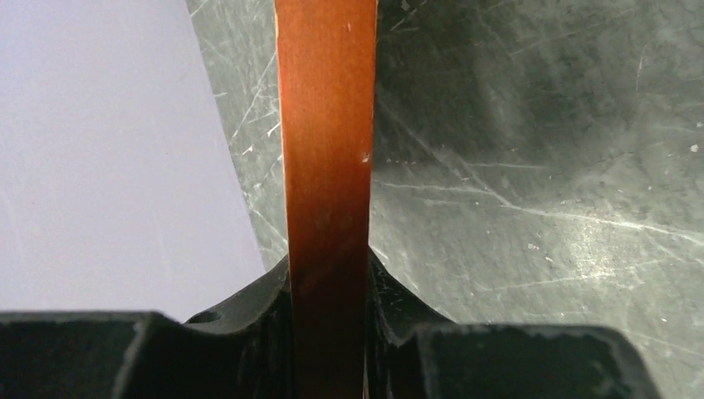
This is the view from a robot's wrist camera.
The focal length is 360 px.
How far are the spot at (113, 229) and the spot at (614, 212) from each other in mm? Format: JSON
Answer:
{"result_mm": 600}
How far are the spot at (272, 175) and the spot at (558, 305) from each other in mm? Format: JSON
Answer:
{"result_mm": 402}
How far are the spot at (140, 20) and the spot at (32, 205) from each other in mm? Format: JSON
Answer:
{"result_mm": 339}
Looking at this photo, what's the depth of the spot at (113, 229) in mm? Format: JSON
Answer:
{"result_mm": 527}
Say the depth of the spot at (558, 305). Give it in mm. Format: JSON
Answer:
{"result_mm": 241}
